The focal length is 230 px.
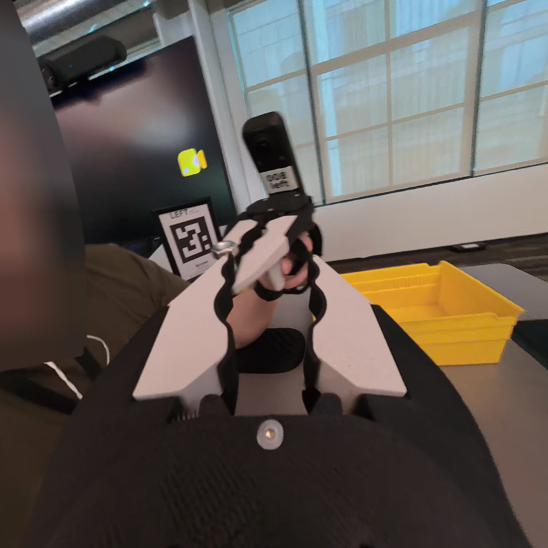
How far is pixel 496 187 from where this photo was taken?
94.73 inches

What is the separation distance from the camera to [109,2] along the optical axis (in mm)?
1855

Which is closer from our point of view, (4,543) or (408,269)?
(4,543)

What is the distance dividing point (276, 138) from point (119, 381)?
0.235m

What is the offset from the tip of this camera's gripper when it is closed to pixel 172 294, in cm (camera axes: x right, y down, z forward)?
(-18.7, 5.2, 27.5)

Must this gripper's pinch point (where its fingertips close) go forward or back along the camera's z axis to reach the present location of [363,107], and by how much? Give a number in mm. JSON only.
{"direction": "forward", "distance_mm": 2271}

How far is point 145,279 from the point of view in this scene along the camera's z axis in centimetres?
40.5

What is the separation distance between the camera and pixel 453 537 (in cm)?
3.8

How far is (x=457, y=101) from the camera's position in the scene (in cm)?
226.9

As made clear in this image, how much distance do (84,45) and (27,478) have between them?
1824 millimetres

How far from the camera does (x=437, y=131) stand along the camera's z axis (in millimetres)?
2383

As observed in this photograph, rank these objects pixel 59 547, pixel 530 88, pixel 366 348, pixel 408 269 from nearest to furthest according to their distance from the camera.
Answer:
pixel 59 547
pixel 366 348
pixel 408 269
pixel 530 88

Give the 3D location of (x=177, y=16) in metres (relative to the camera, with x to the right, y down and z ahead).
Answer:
(-0.911, -2.430, 2.174)

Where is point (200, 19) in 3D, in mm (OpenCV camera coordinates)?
(-662, -2292, 2071)

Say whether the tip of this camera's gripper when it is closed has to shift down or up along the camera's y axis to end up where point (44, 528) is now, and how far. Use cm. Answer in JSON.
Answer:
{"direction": "down", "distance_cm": 5.9}

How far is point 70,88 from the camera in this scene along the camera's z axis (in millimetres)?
1363

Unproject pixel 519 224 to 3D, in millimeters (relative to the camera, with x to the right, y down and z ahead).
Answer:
(2647, -534, 2481)

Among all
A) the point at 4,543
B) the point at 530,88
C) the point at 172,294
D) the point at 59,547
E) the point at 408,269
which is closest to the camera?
the point at 59,547

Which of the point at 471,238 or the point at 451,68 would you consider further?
the point at 471,238

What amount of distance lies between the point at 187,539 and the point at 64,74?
2.022 meters

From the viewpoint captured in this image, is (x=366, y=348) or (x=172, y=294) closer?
(x=366, y=348)

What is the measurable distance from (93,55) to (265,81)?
1.812 metres

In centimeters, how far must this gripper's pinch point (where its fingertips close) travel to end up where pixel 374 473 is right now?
12.2

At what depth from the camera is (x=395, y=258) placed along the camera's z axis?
273.2 cm

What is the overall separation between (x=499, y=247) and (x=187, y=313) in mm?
3431

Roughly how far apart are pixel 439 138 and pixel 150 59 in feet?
8.762

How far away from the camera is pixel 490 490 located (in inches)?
1.78
